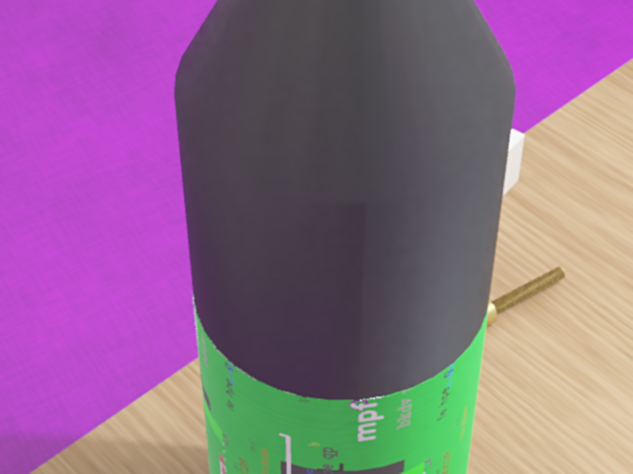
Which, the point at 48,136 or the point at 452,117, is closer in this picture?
the point at 452,117

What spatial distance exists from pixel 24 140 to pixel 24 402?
159 mm

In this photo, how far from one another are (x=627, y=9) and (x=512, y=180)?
0.508 feet

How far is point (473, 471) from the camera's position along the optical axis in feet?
1.864

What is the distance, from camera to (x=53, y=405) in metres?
0.592

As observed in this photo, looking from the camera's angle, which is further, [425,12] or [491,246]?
[491,246]

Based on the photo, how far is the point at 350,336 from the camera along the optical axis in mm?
379

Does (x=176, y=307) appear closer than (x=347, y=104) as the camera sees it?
No

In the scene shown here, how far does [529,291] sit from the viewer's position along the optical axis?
623mm

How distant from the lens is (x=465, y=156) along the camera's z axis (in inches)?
13.76

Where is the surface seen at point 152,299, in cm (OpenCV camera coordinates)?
(-7.1, 2.7, 63.1)

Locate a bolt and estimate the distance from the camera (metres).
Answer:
[523,292], 0.622 metres

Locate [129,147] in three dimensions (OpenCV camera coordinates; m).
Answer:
(-0.090, -0.043, 0.698)

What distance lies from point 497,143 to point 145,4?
1.479ft

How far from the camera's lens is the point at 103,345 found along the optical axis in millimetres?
614

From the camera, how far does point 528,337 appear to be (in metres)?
0.615

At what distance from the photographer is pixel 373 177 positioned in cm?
34.1

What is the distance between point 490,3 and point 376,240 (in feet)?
1.467
